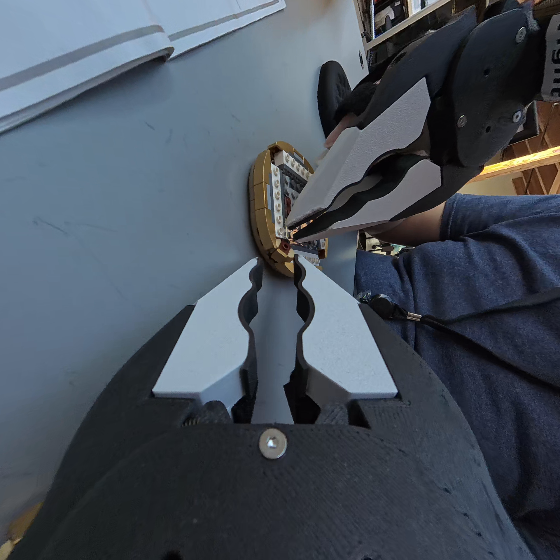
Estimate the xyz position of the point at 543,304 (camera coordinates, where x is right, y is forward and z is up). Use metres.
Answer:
(0.289, 0.257, -0.026)

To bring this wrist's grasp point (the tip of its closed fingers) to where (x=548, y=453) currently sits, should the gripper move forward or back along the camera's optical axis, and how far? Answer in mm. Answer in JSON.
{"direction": "forward", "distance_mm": 55}

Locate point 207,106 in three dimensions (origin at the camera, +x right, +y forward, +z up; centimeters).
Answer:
(-4.2, 13.4, 9.9)

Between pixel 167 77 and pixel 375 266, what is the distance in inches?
12.85

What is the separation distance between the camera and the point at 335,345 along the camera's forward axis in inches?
3.04

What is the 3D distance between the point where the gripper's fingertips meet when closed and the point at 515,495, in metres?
0.306

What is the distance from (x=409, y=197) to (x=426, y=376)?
12.7 centimetres

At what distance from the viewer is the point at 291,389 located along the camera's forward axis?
0.181 m

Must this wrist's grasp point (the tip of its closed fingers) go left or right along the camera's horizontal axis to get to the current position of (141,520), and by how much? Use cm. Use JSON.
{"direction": "left", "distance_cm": 2.3}

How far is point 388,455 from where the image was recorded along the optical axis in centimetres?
4.8

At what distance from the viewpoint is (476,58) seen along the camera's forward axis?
0.120 m

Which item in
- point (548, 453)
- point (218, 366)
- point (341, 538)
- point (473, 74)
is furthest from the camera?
point (548, 453)

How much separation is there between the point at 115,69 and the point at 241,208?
0.081 meters

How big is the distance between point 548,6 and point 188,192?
206 millimetres

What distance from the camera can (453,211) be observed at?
387mm

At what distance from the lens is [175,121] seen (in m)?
0.116

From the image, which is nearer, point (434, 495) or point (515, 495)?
point (434, 495)

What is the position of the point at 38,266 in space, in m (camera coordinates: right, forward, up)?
(-0.074, 0.072, 0.004)

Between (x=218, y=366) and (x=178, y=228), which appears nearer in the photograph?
(x=218, y=366)

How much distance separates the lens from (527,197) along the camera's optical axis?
352mm

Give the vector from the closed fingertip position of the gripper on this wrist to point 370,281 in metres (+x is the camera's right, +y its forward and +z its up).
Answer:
(0.131, 0.184, -0.017)

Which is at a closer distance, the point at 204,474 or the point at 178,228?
the point at 204,474

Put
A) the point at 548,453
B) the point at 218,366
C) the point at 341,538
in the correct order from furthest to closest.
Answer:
the point at 548,453, the point at 218,366, the point at 341,538

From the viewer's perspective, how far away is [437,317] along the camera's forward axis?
29.6 cm

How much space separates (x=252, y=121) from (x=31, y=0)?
0.118m

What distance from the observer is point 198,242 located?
0.122m

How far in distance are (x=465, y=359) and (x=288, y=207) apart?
261mm
